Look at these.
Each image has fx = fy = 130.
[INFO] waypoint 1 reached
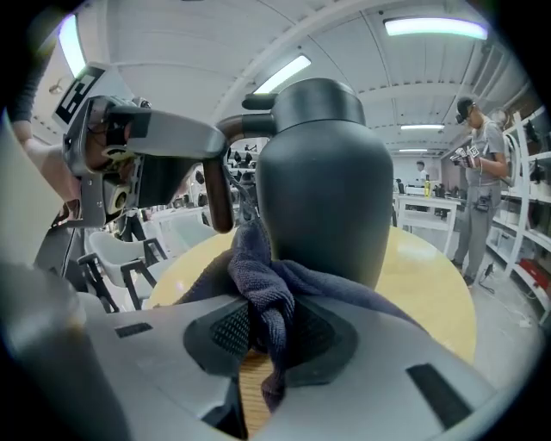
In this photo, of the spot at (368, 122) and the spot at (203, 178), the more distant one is the spot at (368, 122).
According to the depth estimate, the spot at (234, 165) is 9.1 feet from the camera.
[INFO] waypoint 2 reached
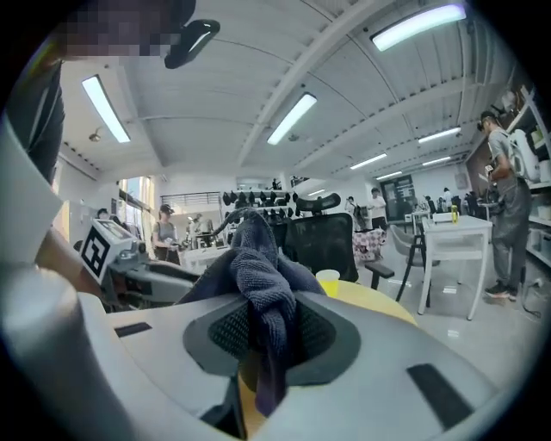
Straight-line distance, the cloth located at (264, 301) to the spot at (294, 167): 15.0 feet.
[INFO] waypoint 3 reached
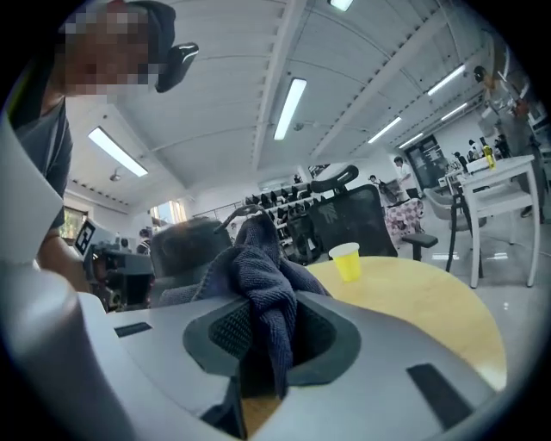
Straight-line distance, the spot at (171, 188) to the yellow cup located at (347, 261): 13.0 feet.
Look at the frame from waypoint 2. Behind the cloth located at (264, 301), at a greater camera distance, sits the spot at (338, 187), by 16.5 feet.
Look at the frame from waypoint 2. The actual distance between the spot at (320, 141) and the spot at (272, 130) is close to 4.3 feet.
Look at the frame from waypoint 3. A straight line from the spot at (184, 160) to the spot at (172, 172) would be 1.2 feet long.
